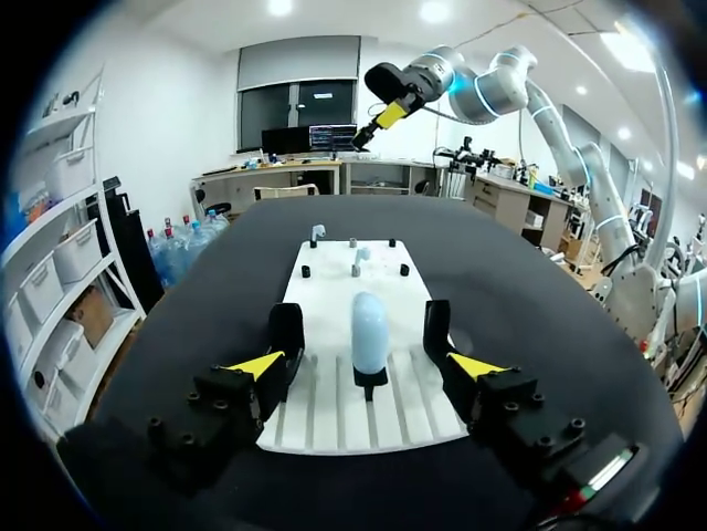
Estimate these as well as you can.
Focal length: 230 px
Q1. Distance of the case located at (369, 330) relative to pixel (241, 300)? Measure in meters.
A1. 0.18 meters.

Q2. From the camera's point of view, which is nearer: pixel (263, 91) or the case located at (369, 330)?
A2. The case located at (369, 330).

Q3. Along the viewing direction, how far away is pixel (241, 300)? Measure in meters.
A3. 0.24 meters.

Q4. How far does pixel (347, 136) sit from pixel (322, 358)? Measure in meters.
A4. 2.63 meters.

